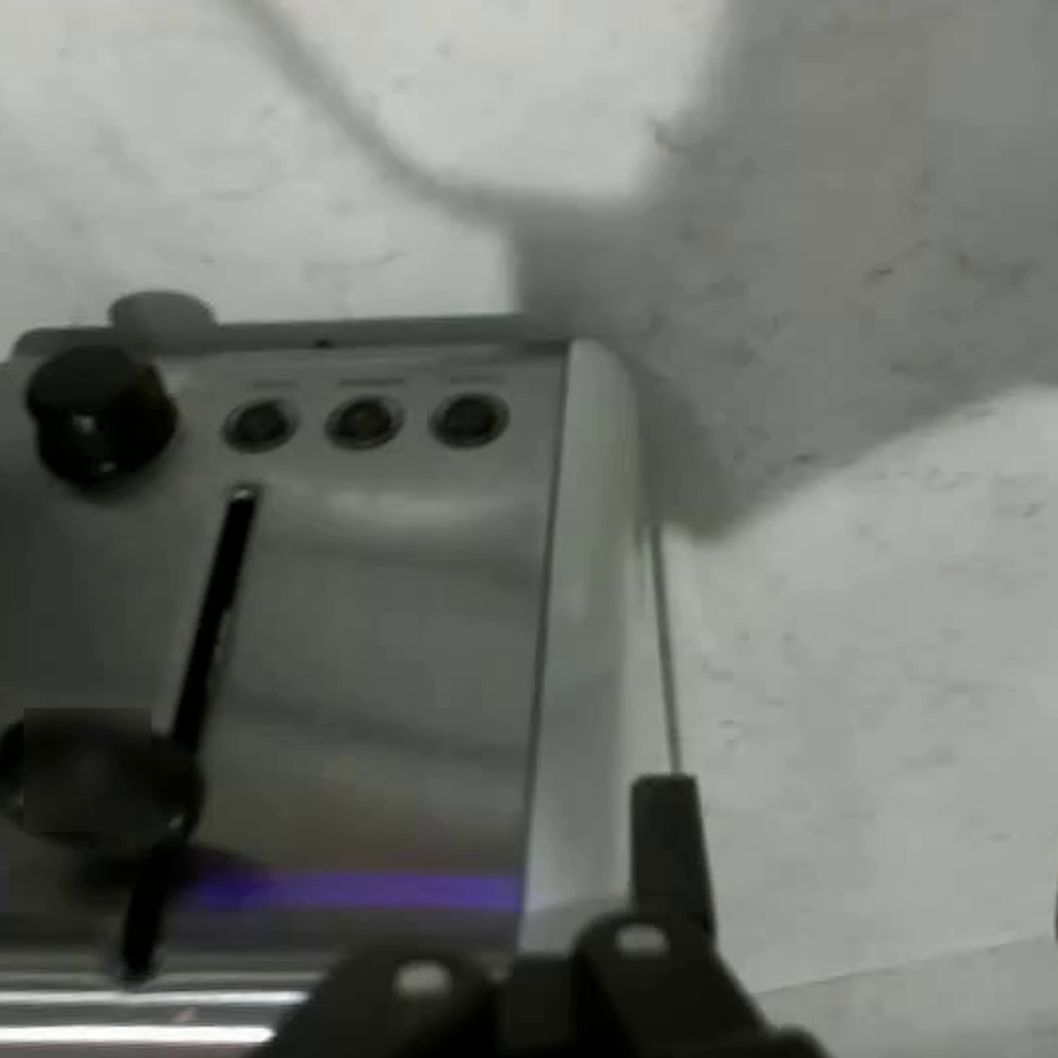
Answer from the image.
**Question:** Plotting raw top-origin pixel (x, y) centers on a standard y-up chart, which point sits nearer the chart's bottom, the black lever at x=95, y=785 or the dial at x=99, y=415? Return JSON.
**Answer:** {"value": "the dial"}

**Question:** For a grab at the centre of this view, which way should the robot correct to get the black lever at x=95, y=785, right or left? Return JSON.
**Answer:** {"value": "left"}

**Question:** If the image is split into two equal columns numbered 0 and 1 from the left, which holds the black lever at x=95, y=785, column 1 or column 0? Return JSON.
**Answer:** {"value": "column 0"}

